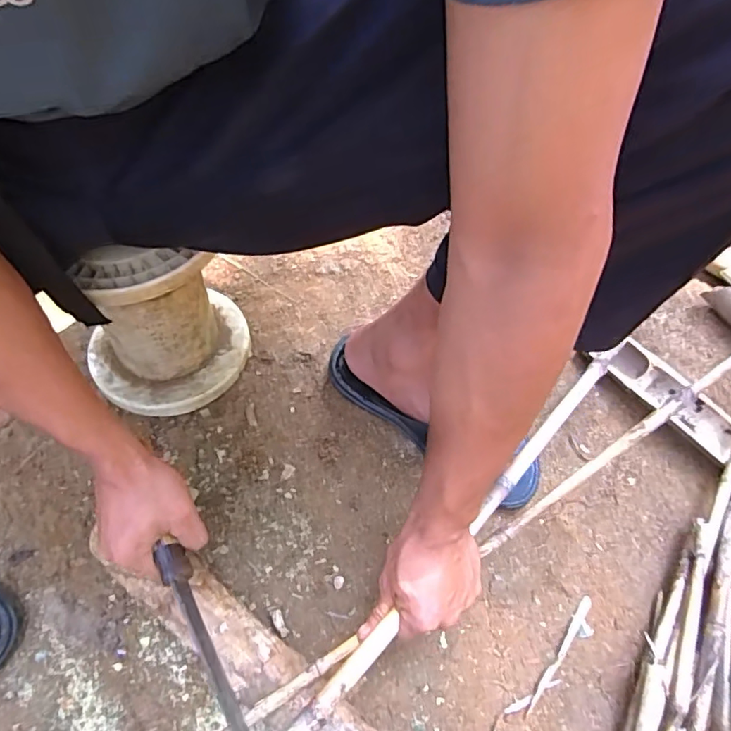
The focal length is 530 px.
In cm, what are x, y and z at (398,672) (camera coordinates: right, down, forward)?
(3.3, 32.2, 52.2)

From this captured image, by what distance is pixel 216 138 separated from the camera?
0.36 meters

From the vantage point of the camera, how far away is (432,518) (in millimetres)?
413

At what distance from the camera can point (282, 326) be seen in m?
0.70

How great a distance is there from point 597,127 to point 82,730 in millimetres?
634

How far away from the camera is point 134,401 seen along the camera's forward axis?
0.61m

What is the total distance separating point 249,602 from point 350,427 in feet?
0.76

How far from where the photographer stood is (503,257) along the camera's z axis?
0.896ft

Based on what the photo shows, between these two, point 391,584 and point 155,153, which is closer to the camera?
point 155,153

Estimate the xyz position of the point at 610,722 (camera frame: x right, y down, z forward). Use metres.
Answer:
(0.248, 0.365, 0.515)

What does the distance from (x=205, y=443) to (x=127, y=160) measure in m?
0.34

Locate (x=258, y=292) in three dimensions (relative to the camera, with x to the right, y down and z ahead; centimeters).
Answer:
(-15.0, -9.5, 73.8)

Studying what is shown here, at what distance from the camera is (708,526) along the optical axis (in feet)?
1.96

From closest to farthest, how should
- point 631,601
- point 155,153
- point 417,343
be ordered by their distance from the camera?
point 155,153 < point 417,343 < point 631,601

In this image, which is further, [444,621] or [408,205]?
[444,621]

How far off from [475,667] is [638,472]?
316mm

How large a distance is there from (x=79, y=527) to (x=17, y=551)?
0.227 feet

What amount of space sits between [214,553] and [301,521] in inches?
4.12

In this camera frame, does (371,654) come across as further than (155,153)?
Yes

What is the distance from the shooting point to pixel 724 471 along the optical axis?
0.64 m

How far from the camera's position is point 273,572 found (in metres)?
0.56

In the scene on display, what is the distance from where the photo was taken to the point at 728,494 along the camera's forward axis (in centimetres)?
61.6

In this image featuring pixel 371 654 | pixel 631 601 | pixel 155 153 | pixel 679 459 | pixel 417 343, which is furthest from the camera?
pixel 679 459
